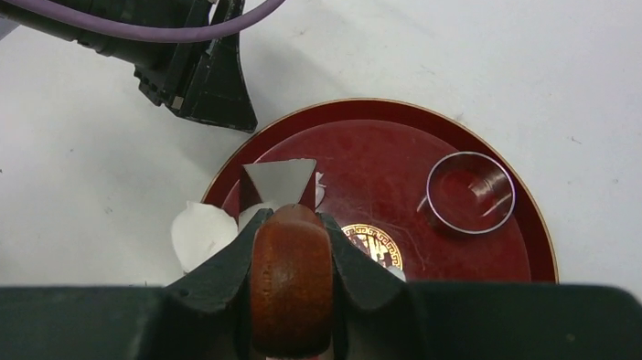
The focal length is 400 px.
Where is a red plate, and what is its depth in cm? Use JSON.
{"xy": [376, 141], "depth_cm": 38.1}
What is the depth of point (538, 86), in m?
0.39
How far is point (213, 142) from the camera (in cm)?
40.6
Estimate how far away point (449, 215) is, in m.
0.35
